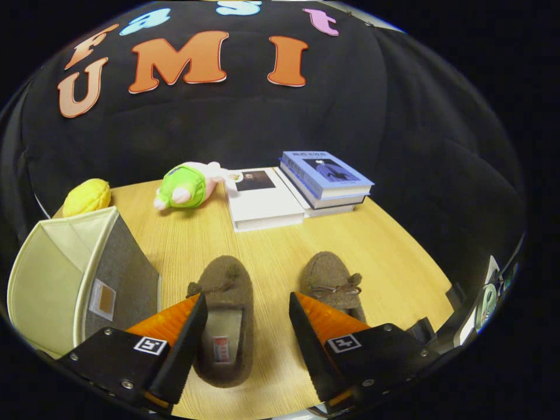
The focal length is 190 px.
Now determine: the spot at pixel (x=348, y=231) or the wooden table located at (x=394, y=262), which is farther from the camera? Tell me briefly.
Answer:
the spot at pixel (x=348, y=231)
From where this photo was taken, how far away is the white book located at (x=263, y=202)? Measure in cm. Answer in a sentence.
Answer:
Its depth is about 44.2cm.
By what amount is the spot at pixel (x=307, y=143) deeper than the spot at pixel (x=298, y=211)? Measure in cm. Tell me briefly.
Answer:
Close to 36.2cm.
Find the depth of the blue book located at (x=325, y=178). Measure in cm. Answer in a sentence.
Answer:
It's roughly 43.6cm from the lens.
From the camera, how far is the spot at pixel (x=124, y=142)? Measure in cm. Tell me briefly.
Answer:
49.7cm.
